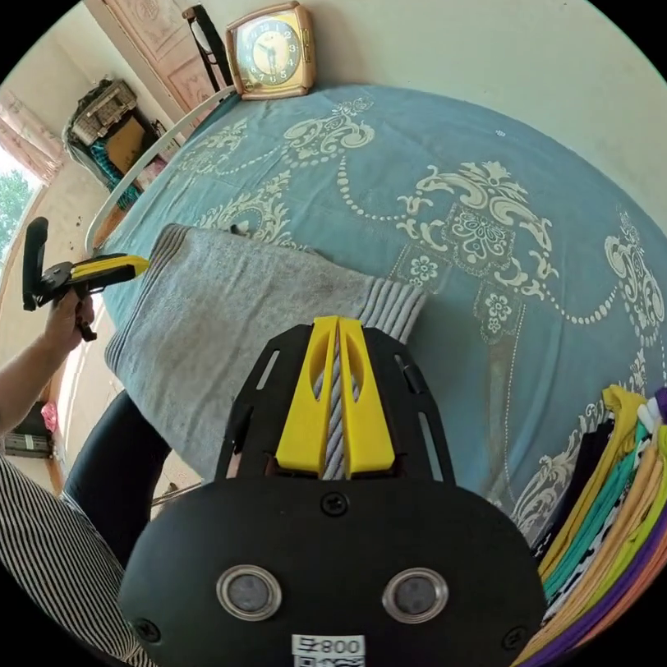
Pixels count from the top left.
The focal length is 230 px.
**How far into the scene is the point at (178, 259), counting from the camera (mm)? Just the number.**
322

**how far behind the point at (502, 402), depth-wise, is the point at (188, 244) (mm)? Just the number.**
128

**What is the depth value of the point at (479, 178) (mm)? Just the number.**
267

**Distance of the point at (519, 308) from the lens (mm)? Just the number.**
217

**Let me know whether the point at (246, 325) is farther from the camera than 330 mm. Answer yes or no.**
no

**Work out how far the point at (170, 344) is from the camera's viewpoint. (Unit: mm) Just the number.**
283

